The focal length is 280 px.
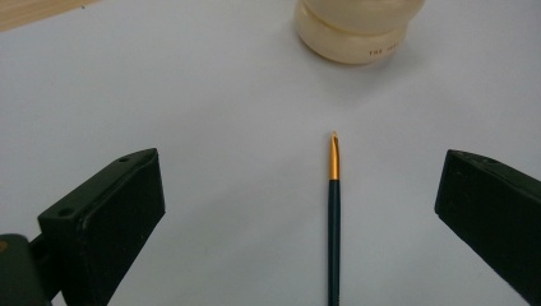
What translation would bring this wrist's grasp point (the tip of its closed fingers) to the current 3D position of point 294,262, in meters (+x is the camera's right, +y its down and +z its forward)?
(0.005, 0.065, 0.059)

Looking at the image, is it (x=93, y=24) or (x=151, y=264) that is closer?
(x=151, y=264)

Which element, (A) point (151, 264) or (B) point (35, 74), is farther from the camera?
(B) point (35, 74)

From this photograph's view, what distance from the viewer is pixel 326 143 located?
210 millimetres

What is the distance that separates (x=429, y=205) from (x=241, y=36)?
0.698 ft

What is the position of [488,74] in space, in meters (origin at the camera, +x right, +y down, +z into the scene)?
(0.202, -0.073, 0.255)

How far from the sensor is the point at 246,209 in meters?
0.183

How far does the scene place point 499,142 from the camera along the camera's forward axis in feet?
0.717

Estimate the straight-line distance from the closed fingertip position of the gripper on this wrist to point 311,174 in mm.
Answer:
89

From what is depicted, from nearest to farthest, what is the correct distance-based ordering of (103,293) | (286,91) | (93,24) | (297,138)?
(103,293) < (297,138) < (286,91) < (93,24)

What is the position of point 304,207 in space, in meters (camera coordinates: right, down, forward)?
(0.023, 0.036, 0.186)

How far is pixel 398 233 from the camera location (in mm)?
181

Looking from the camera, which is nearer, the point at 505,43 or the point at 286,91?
the point at 286,91

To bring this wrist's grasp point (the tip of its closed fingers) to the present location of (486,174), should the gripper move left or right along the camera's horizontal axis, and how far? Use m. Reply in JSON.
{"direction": "right", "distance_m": 0.049}

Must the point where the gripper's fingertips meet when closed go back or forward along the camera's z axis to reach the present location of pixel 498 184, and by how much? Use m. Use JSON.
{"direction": "back", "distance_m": 0.040}

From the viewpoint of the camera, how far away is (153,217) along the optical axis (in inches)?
3.28

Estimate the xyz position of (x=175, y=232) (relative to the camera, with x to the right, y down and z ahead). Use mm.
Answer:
(-60, 50, 173)

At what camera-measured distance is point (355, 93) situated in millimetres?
235

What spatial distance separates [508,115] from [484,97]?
23 mm

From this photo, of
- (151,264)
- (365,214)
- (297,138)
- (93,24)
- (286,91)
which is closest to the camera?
(151,264)

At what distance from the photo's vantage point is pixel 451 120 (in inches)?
8.93

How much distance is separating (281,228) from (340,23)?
6.30 inches

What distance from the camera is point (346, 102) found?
23.0cm

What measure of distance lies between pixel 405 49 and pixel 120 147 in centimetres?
26.5

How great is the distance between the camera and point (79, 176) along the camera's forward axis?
0.186 metres

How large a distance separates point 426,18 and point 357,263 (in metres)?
0.266

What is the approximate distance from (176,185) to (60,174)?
0.079 metres
